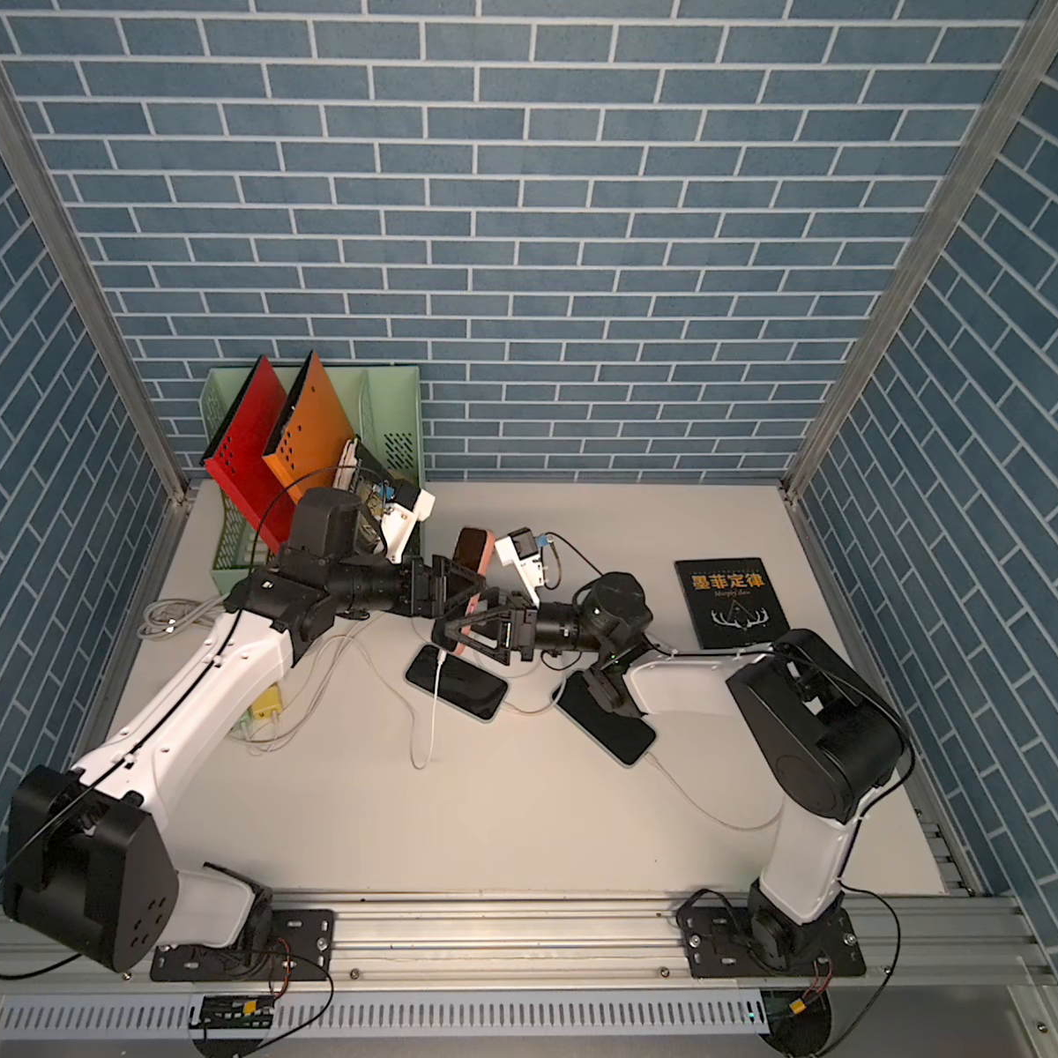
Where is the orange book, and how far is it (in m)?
(312, 430), 0.903 m
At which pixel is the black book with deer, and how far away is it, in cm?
(729, 600), 105.5 cm
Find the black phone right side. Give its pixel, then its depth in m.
(628, 736), 0.908 m
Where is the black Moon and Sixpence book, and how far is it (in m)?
(374, 480), 0.999 m
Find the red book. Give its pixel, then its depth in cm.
(257, 426), 87.8 cm
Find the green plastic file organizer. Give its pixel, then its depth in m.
(384, 411), 1.075 m
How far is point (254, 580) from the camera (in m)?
0.589
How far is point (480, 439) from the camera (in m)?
1.193
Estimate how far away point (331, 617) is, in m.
0.620
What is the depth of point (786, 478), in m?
1.268
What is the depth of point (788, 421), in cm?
117.1
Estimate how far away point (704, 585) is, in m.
1.074
